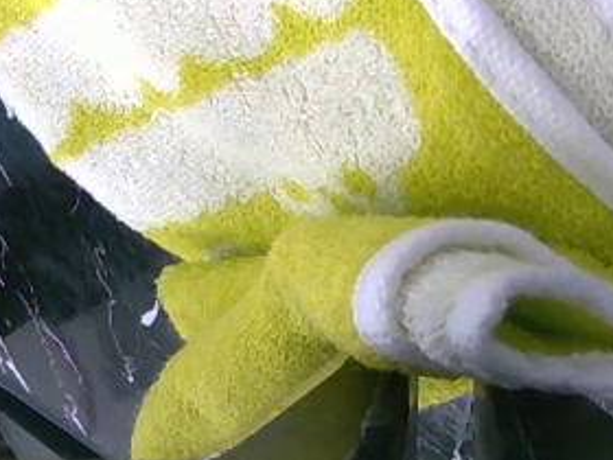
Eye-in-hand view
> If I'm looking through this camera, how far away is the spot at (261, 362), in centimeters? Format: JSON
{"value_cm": 14.0}
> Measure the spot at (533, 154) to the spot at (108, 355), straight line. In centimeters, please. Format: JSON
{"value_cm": 21.7}
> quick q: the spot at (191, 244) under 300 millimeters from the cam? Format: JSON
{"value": true}
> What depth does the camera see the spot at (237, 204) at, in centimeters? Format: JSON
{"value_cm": 16.1}
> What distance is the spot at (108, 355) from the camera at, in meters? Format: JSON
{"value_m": 0.298}
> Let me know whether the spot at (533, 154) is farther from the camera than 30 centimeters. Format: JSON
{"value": false}
